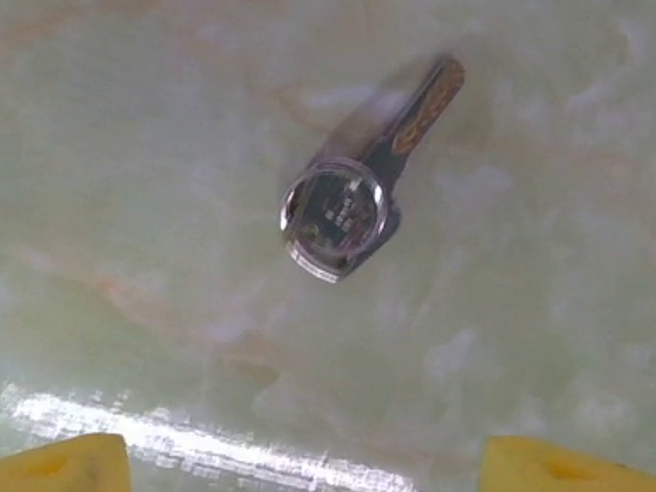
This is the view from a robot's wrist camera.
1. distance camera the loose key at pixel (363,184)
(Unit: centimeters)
Approximately 14.1 centimeters
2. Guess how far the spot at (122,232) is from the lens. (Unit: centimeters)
Approximately 12.9 centimeters
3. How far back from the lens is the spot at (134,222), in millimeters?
Approximately 129 millimeters
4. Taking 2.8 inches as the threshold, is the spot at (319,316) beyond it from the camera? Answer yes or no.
Yes
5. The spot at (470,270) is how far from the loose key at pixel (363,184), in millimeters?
Approximately 35 millimeters
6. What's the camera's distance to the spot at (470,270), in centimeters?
Approximately 15.6 centimeters
